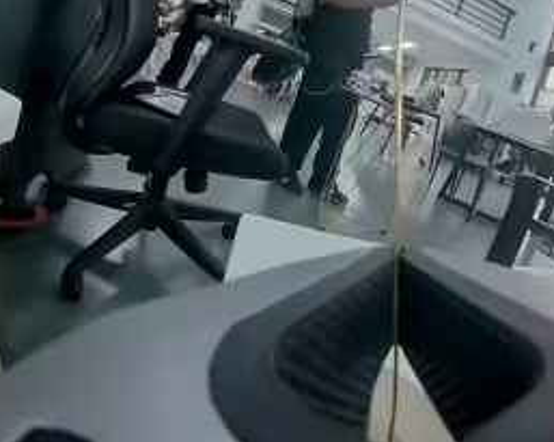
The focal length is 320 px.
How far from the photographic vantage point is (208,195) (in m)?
1.570

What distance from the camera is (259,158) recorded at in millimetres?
789

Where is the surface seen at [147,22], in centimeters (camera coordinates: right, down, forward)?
(-36.9, -47.3, 76.4)

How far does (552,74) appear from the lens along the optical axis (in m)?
3.947

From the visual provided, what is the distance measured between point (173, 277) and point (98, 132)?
50.1 cm

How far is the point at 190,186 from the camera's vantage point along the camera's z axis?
1015 mm

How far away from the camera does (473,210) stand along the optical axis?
7.654 ft

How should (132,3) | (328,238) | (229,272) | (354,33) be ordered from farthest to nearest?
(354,33), (132,3), (328,238), (229,272)

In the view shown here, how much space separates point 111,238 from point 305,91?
1207 millimetres

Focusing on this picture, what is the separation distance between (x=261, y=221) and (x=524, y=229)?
0.356 meters

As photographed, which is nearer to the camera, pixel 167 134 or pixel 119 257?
pixel 167 134

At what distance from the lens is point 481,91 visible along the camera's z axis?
520.9 cm

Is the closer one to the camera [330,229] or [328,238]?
[328,238]

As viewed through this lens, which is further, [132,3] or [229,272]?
[132,3]

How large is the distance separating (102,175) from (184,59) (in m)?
2.040

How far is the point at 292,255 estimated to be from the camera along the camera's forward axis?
402 mm

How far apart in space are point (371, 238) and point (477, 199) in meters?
1.389

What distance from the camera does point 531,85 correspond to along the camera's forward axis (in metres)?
4.346

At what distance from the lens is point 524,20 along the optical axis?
4.210m

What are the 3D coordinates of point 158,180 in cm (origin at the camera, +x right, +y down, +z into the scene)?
(-34.9, -10.5, 100.3)

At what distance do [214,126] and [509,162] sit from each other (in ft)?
15.766

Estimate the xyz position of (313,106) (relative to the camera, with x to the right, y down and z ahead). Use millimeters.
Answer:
(177, -603, 1695)

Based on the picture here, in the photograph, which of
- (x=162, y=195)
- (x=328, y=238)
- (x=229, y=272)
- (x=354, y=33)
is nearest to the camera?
(x=229, y=272)
